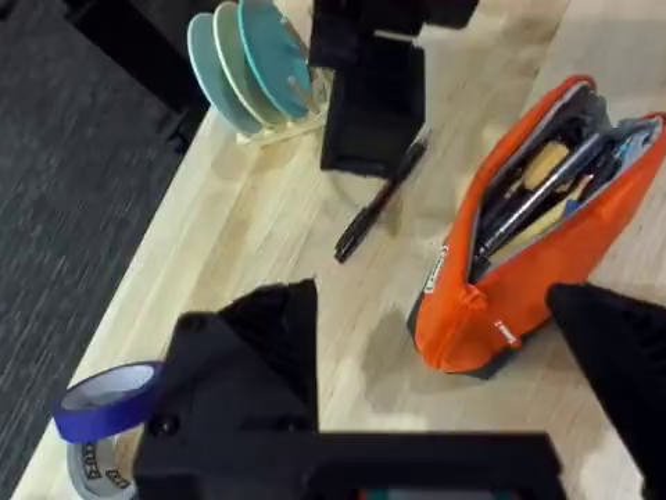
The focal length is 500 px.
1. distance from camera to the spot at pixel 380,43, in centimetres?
About 22.1 cm.
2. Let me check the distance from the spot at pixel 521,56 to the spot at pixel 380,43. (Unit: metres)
About 0.286 m.
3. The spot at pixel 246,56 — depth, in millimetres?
About 411 mm.
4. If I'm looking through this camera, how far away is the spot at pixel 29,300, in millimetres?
About 1744 mm.
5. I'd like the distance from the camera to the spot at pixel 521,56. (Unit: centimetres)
About 45.3 cm.
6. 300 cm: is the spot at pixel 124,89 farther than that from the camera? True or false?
False.
